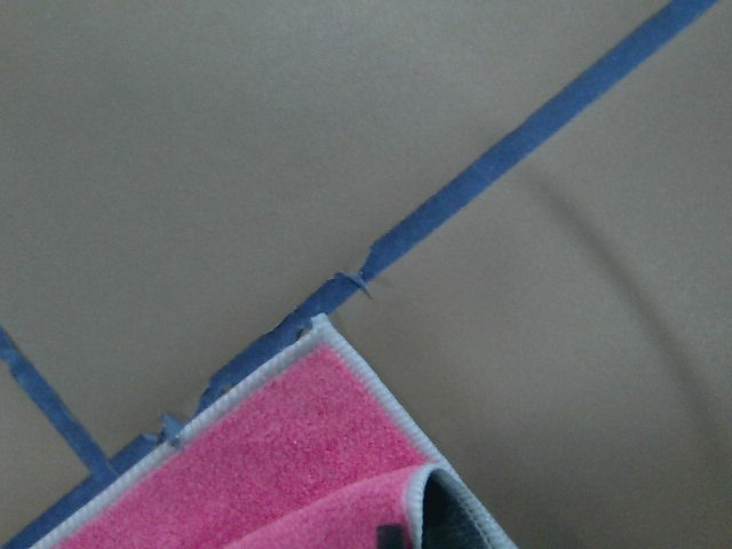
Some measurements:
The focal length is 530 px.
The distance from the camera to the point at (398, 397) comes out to 19.7 centimeters.
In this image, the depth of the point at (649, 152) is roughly 18.1 centimeters.
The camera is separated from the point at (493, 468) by 19.5 centimeters.
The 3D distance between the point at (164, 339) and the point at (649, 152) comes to 19.0 centimeters.
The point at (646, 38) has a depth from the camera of 17.8 centimeters.
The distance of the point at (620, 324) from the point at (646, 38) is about 9.8 centimeters.
